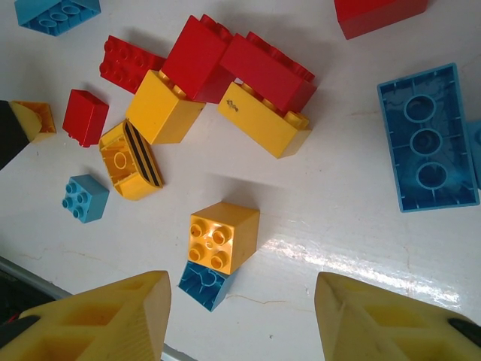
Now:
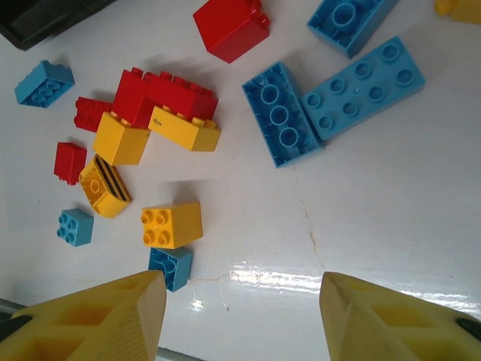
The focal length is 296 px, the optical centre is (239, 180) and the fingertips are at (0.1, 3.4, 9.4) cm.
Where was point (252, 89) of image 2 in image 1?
[390, 93]
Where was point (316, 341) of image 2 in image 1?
out of view
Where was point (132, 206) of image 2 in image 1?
[164, 192]
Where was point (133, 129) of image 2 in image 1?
[188, 102]
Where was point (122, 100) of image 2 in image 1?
[181, 60]
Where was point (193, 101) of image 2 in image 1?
[295, 90]
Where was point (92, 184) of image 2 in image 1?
[117, 157]
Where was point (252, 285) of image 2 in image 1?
[308, 319]
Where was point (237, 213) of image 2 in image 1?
[309, 238]
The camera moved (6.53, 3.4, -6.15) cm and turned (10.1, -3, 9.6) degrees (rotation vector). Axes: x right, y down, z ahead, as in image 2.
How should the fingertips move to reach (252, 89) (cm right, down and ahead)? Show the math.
Same point in image 1: (390, 93)
Lens distortion: small
Corrected for the turn = (390, 93) rotated by (-10.1, 3, -9.6) degrees = (391, 121)
Shift in x = 391 - 252 = 139 px
Pixels from centre = 391 - 239 = 152 px
Depth = (focal length * move right - pixels from centre * move ahead) / shift = (296 * 6.53 - 152 * (-6.15)) / 139 = (1932.88 - (-934.8)) / 139 = 2867.68 / 139 = 20.6 cm
Right of the camera = (x - centre x) * depth / focal length = (252 - 239) * 20.6 / 296 = 0.9 cm
Down from the camera = (y - centre y) * depth / focal length = (89 - 180) * 20.6 / 296 = -6.3 cm
Offset = (right, down, depth) - fingertips = (0.9, -6.3, 20.6) - (0.1, 3.4, 9.4) = (0.8, -9.7, 11.2) cm
If I closed now, would that point be between the fingertips? no
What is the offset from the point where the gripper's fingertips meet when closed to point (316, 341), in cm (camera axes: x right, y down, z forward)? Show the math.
Same point in image 1: out of view, so can't triangulate
Estimated depth ≈ 21.7 cm
Right of the camera = (x - centre x) * depth / focal length = (316 - 239) * 21.7 / 296 = 5.6 cm
Down from the camera = (y - centre y) * depth / focal length = (341 - 180) * 21.7 / 296 = 11.8 cm
Offset = (right, down, depth) - fingertips = (5.6, 11.8, 21.7) - (0.1, 3.4, 9.4) = (5.5, 8.4, 12.3) cm
If I closed now, would that point be between the fingertips? no
